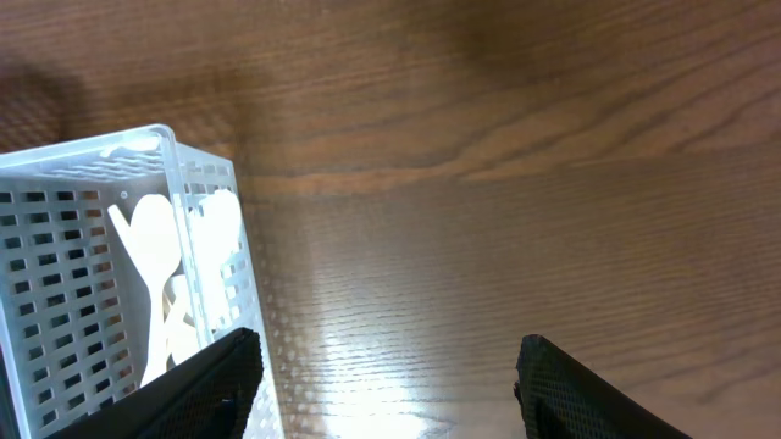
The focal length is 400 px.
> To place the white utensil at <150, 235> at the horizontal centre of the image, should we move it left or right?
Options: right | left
right
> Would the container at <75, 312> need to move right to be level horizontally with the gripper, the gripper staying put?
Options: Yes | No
Yes
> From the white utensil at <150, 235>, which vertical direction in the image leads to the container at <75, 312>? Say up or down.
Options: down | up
down
